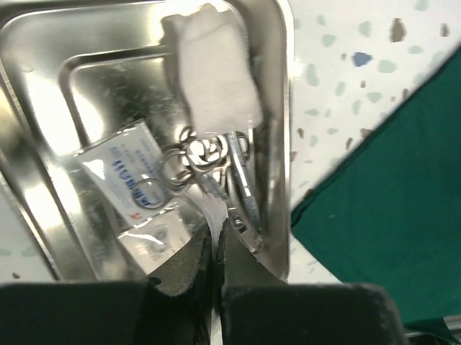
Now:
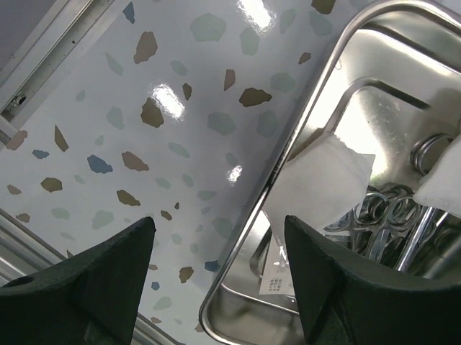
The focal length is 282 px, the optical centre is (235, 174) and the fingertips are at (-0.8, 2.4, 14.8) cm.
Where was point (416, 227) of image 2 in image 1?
[231, 153]
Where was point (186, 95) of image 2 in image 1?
out of view
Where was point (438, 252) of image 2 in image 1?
[266, 153]
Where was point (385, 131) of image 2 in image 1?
[131, 96]
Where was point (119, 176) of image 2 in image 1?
out of view
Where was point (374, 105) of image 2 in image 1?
[97, 81]
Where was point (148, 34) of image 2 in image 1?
out of view
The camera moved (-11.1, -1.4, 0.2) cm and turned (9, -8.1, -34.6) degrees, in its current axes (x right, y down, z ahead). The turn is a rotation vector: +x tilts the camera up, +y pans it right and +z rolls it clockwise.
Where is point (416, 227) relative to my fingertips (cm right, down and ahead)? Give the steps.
Same point in image 1: (231, 153)
Lens distortion: small
Without the rotation = (231, 153) rotated by (-9, 8.1, 34.6) degrees = (268, 208)
Shift in x = 268 − 416 = -148 px
Pixels from centre = 268 − 235 = 33 px
Depth = (focal length × move right − pixels from centre × move ahead) ÷ shift = (282 × (-11.1) − 33 × 0.2) ÷ (-148) = (-3130.2 − 6.6) ÷ (-148) = -3136.8 ÷ (-148) = 21.2 cm
Right of the camera ≈ 13.8 cm
Down from the camera ≈ 4.0 cm
From the fingertips = (right, down, depth) − fingertips = (13.8, 4.0, 21.2) − (-0.8, 2.4, 14.8) = (14.6, 1.6, 6.4) cm
Between the fingers? no
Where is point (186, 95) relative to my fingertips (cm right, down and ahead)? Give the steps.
Same point in image 1: out of view, so can't triangulate
Estimated depth ≈ 18.3 cm
Right of the camera = (x − centre x) × depth ÷ focal length = (186 − 235) × 18.3 ÷ 282 = -3.2 cm
Down from the camera = (y − centre y) × depth ÷ focal length = (95 − 174) × 18.3 ÷ 282 = -5.1 cm
From the fingertips = (right, down, depth) − fingertips = (-3.2, -5.1, 18.3) − (-0.8, 2.4, 14.8) = (-2.4, -7.5, 3.5) cm
Between the fingers? no
